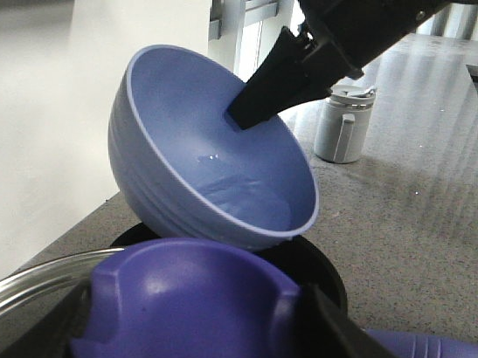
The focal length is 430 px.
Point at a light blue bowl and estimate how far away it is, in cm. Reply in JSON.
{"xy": [197, 176], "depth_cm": 31.5}
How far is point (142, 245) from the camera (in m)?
0.123
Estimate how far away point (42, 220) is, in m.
0.517
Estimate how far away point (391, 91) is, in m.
1.242
